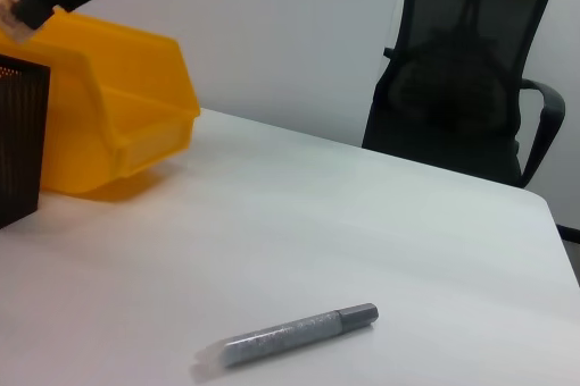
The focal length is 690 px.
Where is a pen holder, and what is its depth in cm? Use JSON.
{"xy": [8, 87], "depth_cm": 44.5}
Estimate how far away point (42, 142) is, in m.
0.496
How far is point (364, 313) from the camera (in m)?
0.440
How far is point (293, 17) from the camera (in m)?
0.874
